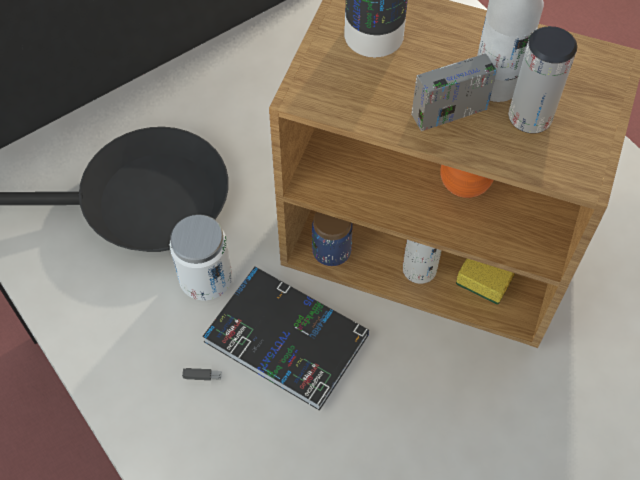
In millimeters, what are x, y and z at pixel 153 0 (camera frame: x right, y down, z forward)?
(-278, -399, 1568)

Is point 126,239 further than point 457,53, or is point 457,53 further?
point 126,239

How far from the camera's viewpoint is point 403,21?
1.160 meters

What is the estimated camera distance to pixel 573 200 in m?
1.086

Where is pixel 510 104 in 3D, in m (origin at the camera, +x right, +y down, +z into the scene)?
(0.233, -0.166, 1.149)

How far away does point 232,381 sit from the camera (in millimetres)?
1389

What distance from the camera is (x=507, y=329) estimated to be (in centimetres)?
141.9

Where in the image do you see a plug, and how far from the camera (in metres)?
(201, 374), 1.381 metres

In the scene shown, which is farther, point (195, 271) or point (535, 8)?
point (195, 271)

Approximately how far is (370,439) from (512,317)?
28.9 centimetres

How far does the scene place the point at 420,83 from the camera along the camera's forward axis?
107.5cm

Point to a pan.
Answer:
[143, 187]

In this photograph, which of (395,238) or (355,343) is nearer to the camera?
(355,343)

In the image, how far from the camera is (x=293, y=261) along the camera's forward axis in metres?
1.478

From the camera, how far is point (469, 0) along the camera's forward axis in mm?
1777

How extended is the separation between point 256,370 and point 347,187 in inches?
12.05

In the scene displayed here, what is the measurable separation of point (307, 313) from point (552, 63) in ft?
1.886

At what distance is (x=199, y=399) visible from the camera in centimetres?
137.5

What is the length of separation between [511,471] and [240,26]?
93.4cm
